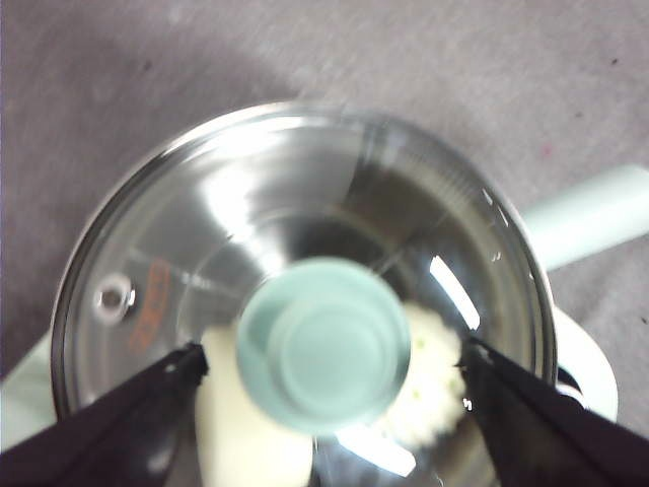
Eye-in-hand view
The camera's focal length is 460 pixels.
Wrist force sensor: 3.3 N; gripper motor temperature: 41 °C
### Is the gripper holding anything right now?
No, the gripper's dark fingers are apart and do not appear to be holding anything.

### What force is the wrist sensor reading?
The wrist force sensor reads 3.3 N.

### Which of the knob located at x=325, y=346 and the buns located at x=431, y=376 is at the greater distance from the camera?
the buns

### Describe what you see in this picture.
A clear lid with a pale green knob covers a pot with a pale green handle on a grey-brown surface, with pale food-like items visible through the lid and dark gripper fingers at the lower edges.

